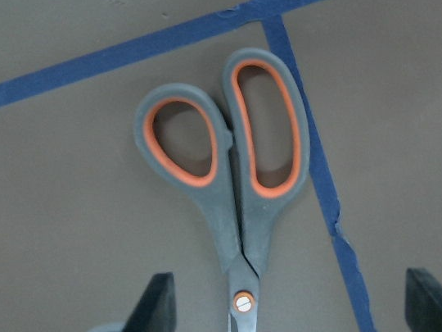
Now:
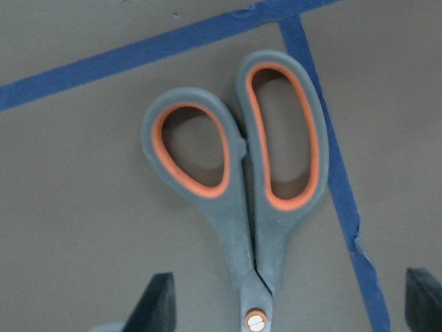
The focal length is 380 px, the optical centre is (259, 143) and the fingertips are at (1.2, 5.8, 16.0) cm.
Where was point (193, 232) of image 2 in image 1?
[184, 219]
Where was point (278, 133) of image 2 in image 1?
[262, 125]
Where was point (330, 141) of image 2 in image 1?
[311, 133]
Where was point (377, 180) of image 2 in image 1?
[356, 169]
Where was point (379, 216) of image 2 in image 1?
[358, 202]
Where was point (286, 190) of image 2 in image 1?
[270, 179]
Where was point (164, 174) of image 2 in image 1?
[156, 165]
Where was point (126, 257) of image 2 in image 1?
[122, 246]
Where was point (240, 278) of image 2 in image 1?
[228, 262]
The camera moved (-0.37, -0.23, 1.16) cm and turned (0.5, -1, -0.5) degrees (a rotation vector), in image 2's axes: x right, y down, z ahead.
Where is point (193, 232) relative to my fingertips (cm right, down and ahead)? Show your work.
In image 1: (184, 219)
Lens distortion: small
Corrected for the turn = (184, 219) rotated by (-0.5, 1, 0.5) degrees = (190, 222)
Shift in y = 222 − 232 = -10 px
Pixels from centre = 222 − 143 = 79 px
Depth = (focal length × move down − pixels from centre × move ahead) ÷ shift = (380 × (-0.23) − 79 × 1.16) ÷ (-10) = (-87.4 − 91.64) ÷ (-10) = -179.04 ÷ (-10) = 17.9 cm
Right of the camera = (x − centre x) × depth ÷ focal length = (193 − 259) × 17.9 ÷ 380 = -3.1 cm
Down from the camera = (y − centre y) × depth ÷ focal length = (232 − 143) × 17.9 ÷ 380 = 4.2 cm
Offset = (right, down, depth) − fingertips = (-3.1, 4.2, 17.9) − (1.2, 5.8, 16.0) = (-4.3, -1.6, 1.9) cm
If I closed now, would that point be between the fingertips? no
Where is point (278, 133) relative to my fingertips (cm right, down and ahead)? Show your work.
In image 1: (262, 125)
Lens distortion: small
Corrected for the turn = (262, 125) rotated by (-0.5, 1, 0.5) degrees = (269, 128)
Shift in x = 269 − 278 = -9 px, too small to triangulate
Depth by eye ≈ 17.0 cm
Right of the camera = (x − centre x) × depth ÷ focal length = (278 − 259) × 17.0 ÷ 380 = 0.8 cm
Down from the camera = (y − centre y) × depth ÷ focal length = (133 − 143) × 17.0 ÷ 380 = -0.4 cm
Offset = (right, down, depth) − fingertips = (0.8, -0.4, 17.0) − (1.2, 5.8, 16.0) = (-0.4, -6.2, 1.0) cm
If I closed now, would that point be between the fingertips? no
